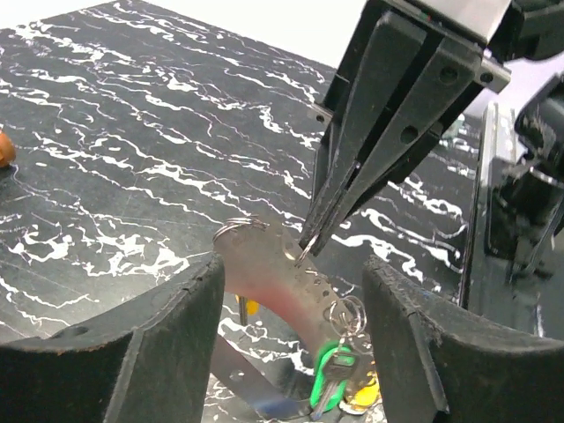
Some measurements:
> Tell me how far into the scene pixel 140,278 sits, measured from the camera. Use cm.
Roughly 30.3 centimetres from the viewpoint.
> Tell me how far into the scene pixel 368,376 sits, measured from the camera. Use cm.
Roughly 23.4 centimetres from the viewpoint.
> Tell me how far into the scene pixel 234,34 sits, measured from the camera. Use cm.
Roughly 70.5 centimetres from the viewpoint.
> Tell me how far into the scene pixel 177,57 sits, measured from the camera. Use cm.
Roughly 60.0 centimetres from the viewpoint.
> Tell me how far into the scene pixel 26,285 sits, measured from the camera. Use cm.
Roughly 28.4 centimetres from the viewpoint.
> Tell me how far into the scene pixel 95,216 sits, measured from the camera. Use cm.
Roughly 34.3 centimetres from the viewpoint.
